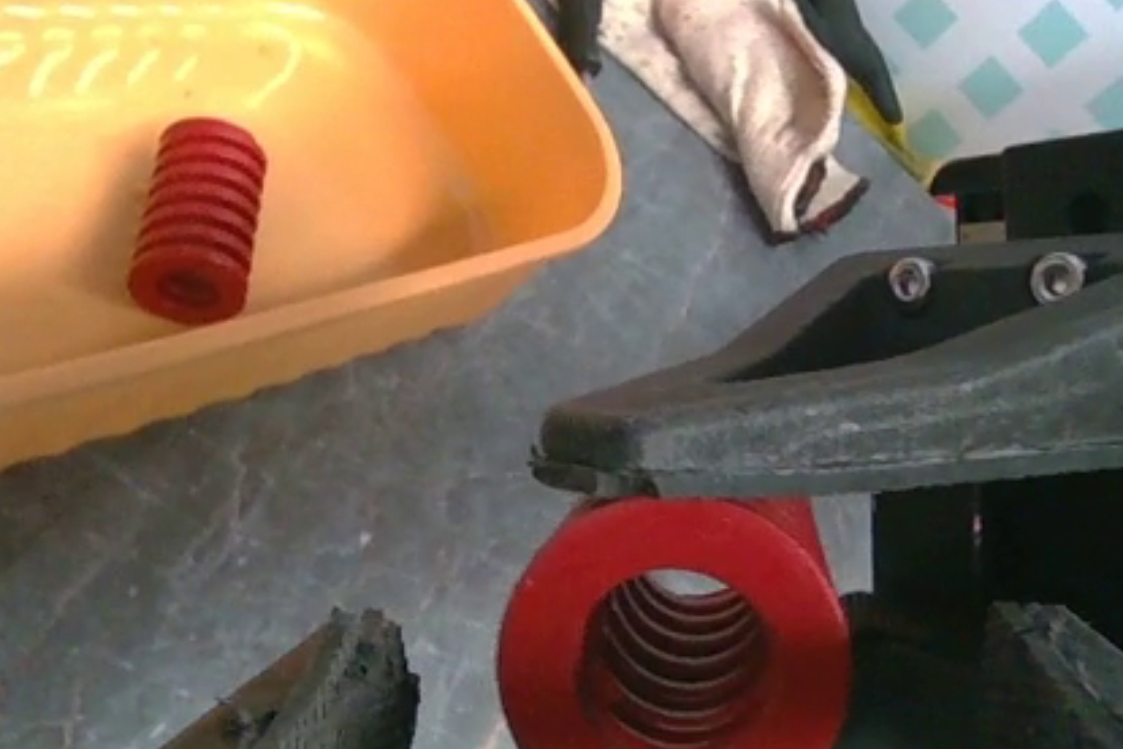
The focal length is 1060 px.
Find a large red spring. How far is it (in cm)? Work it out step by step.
Location: (188, 275)
Edges: (144, 208), (255, 234)
Size in pixels = √((255 - 144)² + (234 - 208)²) = 114 px
Physical size ≈ 2.9 cm
Distance from the camera = focal length × physical size / size in pixels = 1060 × 2.9 / 114 = 27.0 cm
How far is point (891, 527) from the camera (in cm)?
14.6
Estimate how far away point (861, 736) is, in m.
0.10
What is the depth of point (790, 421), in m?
0.08
